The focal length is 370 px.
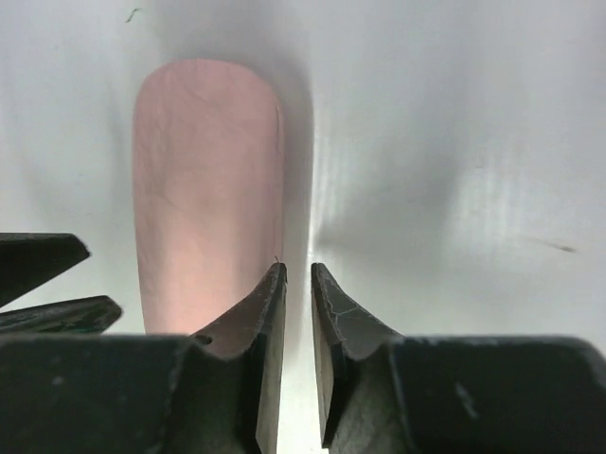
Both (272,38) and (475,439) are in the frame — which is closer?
(475,439)

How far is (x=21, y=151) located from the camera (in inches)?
8.56

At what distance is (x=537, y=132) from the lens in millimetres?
128

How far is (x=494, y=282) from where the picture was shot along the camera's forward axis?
5.78 inches

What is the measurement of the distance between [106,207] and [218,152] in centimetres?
9.5

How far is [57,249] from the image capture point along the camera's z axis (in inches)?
5.97

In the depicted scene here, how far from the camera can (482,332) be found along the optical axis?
154 millimetres

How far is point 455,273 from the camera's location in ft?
0.496

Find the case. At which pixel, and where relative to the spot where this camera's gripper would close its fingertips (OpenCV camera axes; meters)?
(203, 189), offset (-0.041, -0.033, 0.007)

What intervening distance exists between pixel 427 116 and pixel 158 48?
0.408ft

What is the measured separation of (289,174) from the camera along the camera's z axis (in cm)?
16.4

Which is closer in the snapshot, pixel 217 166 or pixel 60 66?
pixel 217 166

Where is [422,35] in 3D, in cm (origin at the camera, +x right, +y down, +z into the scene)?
(4.3, -7.0, 13.2)

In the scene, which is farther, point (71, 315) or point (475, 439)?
point (71, 315)

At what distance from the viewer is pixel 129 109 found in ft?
0.602

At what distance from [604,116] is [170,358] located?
0.150m

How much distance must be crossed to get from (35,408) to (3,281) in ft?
0.489

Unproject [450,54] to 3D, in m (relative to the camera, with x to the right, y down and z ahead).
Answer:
(0.053, -0.062, 0.131)
